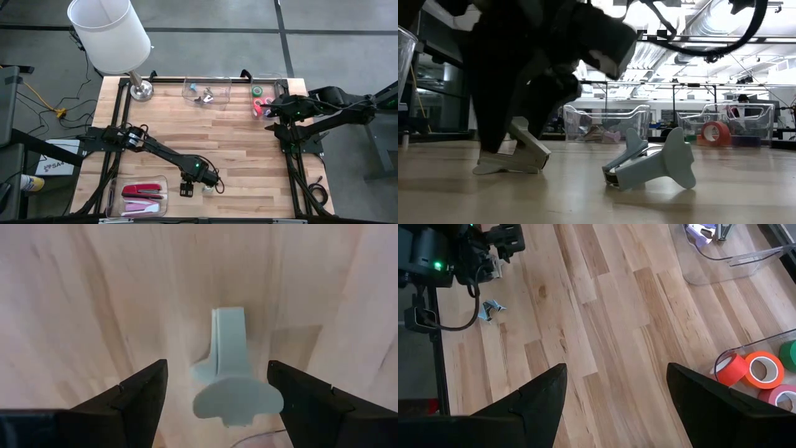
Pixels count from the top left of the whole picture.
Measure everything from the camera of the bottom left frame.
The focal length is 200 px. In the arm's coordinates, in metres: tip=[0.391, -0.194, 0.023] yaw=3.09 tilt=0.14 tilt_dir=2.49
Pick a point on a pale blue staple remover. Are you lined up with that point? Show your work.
Pale blue staple remover: pixel (228, 376)
Spot straight below the gripper: (218, 373)
Error right in the image ≈ -0.002 m
Error up in the image ≈ 0.015 m
Image right, in the arm's axes = (cos(yaw), sin(yaw)) = (cos(3.09), sin(3.09)) = (-0.999, 0.052)
Image up, in the arm's axes = (-sin(yaw), cos(yaw)) = (-0.052, -0.999)
Move = error right × image right + error up × image up = -0.002 × (-0.999, 0.052) + 0.015 × (-0.052, -0.999) = (0.001, -0.015) m
Goal = tip + move = (0.391, -0.194) + (0.001, -0.015) = (0.392, -0.209) m
Distance to move = √(0.001² + (-0.015)²) = 0.015 m
Lined up (within 0.02 m)? 0.015 < 0.02, so yes
